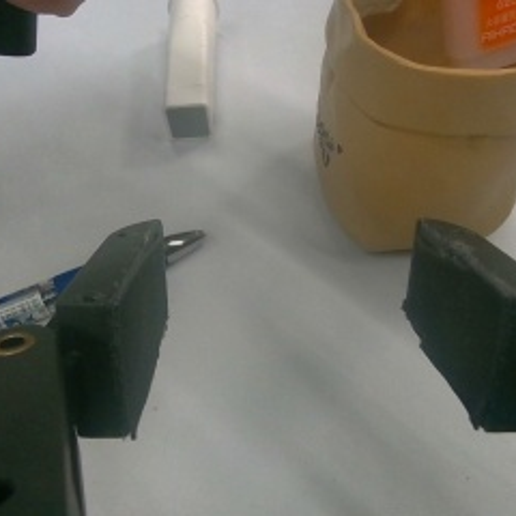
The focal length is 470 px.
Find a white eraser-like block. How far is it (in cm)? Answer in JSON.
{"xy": [183, 99], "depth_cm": 19.3}
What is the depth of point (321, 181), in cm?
17.2
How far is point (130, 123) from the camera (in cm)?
21.7
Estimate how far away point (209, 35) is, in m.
0.222
